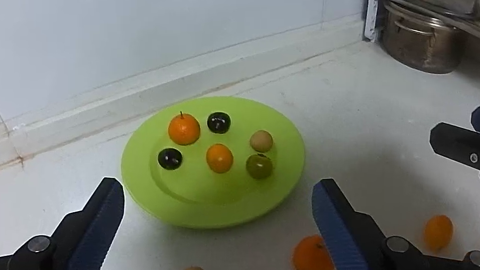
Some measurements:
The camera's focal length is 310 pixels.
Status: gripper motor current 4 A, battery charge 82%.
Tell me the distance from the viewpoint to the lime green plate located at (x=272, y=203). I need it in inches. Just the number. 11.4
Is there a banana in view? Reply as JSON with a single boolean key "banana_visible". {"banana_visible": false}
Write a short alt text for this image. Small fruits on a green plate, seen from a gripper's camera.
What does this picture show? A green plate holding several small round fruits sits on a white surface between the gripper's fingers, with more orange fruit nearby and a metal pot in the corner.
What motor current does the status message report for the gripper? The reported gripper motor current is 4 A.
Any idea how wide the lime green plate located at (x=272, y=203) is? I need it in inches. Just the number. 8.4
